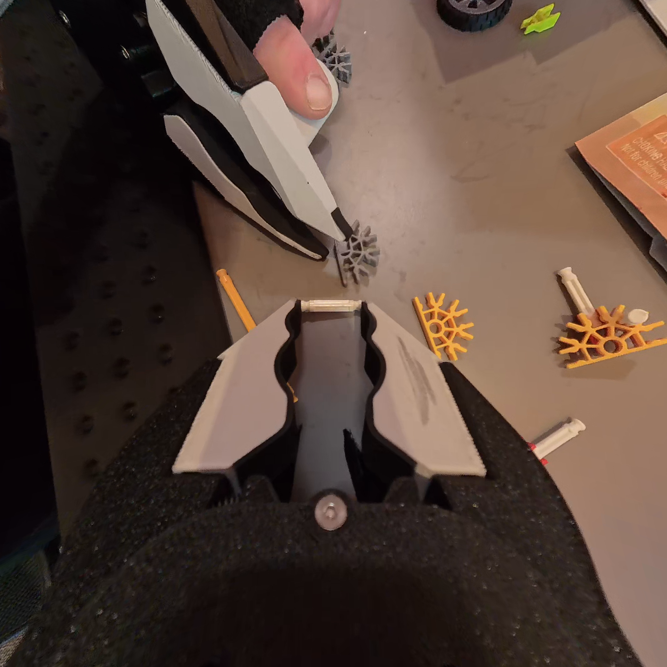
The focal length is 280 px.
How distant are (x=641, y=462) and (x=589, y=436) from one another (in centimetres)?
2.4

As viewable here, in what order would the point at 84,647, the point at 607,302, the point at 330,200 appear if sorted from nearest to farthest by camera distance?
the point at 84,647 → the point at 330,200 → the point at 607,302

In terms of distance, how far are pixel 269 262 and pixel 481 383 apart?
5.29 inches

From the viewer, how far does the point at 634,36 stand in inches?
6.57

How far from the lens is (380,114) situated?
0.174 m

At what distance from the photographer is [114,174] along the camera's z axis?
15.8 centimetres

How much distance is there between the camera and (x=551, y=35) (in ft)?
0.564

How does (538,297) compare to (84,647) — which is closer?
(84,647)

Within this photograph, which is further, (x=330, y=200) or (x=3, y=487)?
(x=3, y=487)

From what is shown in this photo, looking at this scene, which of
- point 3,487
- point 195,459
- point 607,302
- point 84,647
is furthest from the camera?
point 3,487

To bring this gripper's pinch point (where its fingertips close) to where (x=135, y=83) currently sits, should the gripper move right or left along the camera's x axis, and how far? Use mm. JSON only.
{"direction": "left", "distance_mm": 91}

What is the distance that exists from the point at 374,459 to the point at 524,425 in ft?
0.348

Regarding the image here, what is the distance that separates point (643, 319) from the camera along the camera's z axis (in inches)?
4.49

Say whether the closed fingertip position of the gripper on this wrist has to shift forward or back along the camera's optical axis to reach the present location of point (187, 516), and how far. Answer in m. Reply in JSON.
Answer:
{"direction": "back", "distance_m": 0.098}

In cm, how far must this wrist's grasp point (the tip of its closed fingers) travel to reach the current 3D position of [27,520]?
25.0

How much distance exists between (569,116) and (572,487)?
20.3 centimetres

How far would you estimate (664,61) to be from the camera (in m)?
0.163

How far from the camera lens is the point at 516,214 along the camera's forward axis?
157 millimetres

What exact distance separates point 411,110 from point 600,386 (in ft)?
0.613

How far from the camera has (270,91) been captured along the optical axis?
10.0 centimetres

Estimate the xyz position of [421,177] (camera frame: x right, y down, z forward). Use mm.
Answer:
(52, -92, 165)

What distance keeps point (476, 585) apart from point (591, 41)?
0.283m

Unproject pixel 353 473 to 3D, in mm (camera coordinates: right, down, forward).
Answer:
(10, 71, 142)

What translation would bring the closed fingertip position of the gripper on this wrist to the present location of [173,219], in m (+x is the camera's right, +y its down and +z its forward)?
(-0.090, -0.049, 0.004)

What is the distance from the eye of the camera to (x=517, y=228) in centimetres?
15.5

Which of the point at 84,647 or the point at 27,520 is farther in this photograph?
the point at 27,520

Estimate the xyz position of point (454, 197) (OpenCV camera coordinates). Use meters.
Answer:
(0.070, -0.078, 0.162)
